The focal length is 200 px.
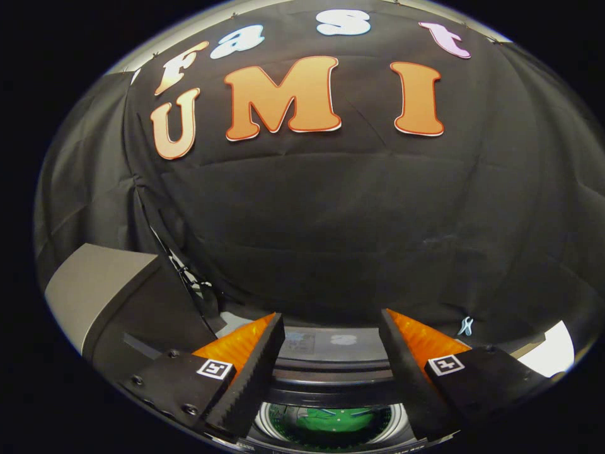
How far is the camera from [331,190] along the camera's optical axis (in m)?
0.62

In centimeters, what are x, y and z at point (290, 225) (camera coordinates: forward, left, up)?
(71.3, 4.4, 0.6)

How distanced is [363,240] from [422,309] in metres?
0.60

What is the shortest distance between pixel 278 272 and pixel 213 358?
793mm

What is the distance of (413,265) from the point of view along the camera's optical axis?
697 mm

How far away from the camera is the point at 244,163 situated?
0.64m

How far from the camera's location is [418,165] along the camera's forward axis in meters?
0.52

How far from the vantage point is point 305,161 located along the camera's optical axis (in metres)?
0.59

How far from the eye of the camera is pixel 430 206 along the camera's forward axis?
56.8 cm

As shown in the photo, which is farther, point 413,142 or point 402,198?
point 402,198

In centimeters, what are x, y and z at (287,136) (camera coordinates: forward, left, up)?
(56.1, 5.6, 31.4)

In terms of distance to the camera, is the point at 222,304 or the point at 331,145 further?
the point at 222,304

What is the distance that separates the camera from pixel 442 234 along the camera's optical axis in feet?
2.01

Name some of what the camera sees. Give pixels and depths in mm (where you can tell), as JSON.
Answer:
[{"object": "black cloth wall", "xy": [363, 220], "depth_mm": 644}, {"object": "small light clip", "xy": [465, 325], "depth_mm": 761}, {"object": "pale markings", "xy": [300, 342]}, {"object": "washing machine", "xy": [332, 372]}, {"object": "grey slanted panel", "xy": [99, 283]}]

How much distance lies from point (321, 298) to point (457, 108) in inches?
41.17

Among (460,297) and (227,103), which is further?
(460,297)

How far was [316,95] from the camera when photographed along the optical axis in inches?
18.86

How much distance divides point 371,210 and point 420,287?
494mm
